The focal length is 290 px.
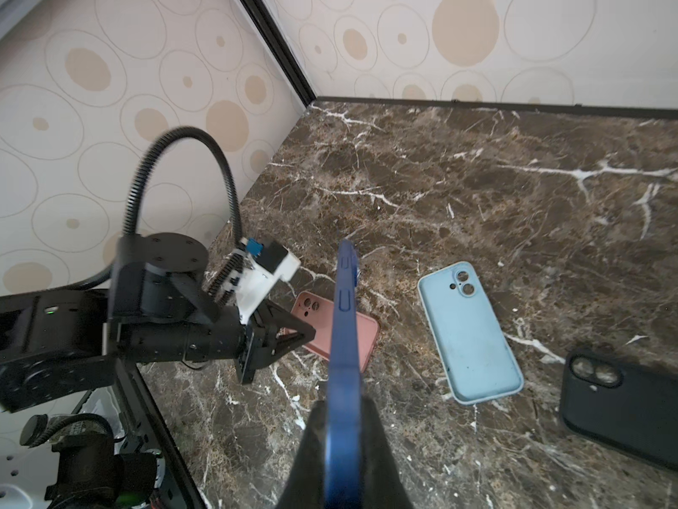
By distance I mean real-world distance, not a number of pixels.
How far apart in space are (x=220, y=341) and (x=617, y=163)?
509 millimetres

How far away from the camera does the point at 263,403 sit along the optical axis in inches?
16.77

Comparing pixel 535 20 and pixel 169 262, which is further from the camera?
pixel 535 20

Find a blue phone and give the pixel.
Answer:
(345, 318)

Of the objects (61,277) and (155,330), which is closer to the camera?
(155,330)

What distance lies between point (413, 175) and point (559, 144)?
7.98 inches

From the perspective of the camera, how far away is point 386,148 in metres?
0.539

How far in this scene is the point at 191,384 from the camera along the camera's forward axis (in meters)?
0.509

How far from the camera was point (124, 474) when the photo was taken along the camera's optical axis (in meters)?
0.401

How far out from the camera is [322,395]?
1.282ft

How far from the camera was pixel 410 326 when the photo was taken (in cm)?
37.4

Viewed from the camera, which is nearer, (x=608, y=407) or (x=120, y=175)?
(x=608, y=407)

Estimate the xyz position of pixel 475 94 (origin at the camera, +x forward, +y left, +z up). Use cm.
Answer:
(50.7, -24.6, 27.1)

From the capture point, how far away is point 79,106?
491 mm

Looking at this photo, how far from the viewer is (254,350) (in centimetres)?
30.3

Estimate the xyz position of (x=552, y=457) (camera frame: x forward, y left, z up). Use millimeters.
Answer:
(262, -199, -176)

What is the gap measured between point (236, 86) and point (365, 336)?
0.606 metres

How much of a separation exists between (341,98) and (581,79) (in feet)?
1.569
